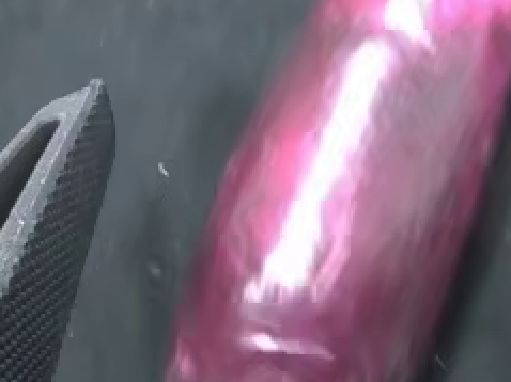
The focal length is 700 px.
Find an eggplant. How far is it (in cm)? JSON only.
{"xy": [351, 227], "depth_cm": 10.8}
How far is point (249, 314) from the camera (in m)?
0.106
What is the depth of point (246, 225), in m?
0.109
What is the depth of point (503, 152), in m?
0.144
